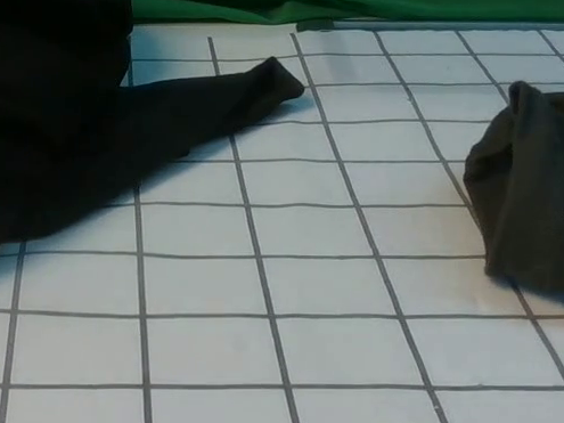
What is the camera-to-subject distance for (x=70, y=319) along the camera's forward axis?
372 millimetres

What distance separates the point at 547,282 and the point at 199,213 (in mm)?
141

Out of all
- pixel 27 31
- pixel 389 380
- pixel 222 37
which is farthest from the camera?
pixel 222 37

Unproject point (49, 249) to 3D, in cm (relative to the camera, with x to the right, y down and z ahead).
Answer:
(-9.4, 1.5, 41.1)

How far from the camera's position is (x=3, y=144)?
398mm

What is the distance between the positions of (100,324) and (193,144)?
13.8 centimetres

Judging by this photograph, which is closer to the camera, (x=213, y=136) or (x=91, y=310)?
(x=91, y=310)

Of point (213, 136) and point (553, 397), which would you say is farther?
point (213, 136)

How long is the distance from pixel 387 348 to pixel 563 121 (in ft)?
0.464

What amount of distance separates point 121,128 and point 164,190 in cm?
4.0

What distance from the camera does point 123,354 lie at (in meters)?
0.358

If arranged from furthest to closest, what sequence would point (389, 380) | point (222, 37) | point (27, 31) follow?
point (222, 37)
point (27, 31)
point (389, 380)

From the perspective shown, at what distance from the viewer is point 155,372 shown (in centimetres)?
35.1

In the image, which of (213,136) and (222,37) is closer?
(213,136)

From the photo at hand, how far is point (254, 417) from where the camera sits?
33.7 cm

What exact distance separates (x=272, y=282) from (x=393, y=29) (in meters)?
0.287

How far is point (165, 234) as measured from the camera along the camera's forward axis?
427 millimetres

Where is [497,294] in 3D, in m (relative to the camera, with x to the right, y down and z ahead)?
(0.081, 0.032, 0.411)

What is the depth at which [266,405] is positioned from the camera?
13.52 inches

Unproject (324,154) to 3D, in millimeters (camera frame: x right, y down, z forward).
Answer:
(19, -27, 501)

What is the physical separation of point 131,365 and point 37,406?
0.038 m

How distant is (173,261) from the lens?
411mm

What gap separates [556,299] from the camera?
412mm
